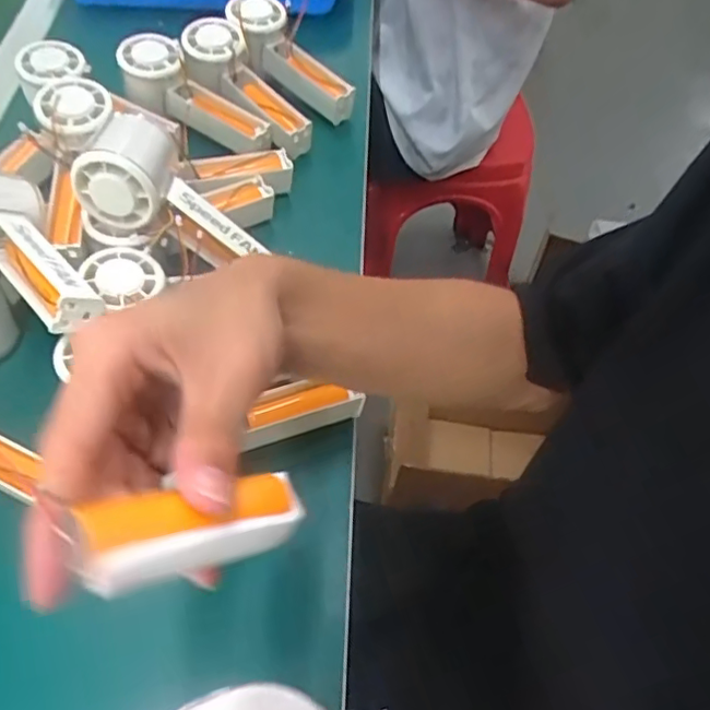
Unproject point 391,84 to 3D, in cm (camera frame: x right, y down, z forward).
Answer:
(4.9, -38.0, 92.0)

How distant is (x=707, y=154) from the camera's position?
29.9 centimetres

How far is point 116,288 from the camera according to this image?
0.410m

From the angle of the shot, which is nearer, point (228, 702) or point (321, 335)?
point (228, 702)

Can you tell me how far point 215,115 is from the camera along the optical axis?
0.570m

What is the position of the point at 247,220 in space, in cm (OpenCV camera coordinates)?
(-9.1, -11.1, 52.5)

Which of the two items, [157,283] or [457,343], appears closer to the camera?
[457,343]

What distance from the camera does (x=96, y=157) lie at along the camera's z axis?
1.295 ft

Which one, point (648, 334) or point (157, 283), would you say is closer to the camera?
point (648, 334)

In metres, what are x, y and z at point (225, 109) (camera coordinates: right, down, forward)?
(-0.117, -0.218, 0.573)

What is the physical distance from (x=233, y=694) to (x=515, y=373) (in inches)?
10.61

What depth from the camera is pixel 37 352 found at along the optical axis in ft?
1.520

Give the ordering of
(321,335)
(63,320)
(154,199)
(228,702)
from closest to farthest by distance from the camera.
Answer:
(228,702), (321,335), (63,320), (154,199)

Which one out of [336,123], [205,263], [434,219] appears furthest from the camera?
[434,219]

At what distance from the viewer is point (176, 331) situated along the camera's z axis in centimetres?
21.5

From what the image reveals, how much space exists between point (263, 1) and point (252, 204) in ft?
0.756

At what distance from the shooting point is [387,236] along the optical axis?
42.97 inches

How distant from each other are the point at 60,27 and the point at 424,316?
0.615 meters

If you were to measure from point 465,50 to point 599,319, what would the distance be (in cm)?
65.8

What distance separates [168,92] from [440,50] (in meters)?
0.433

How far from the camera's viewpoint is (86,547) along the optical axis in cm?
16.1

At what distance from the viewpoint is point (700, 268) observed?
0.937 ft

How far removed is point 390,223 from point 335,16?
1.313 ft
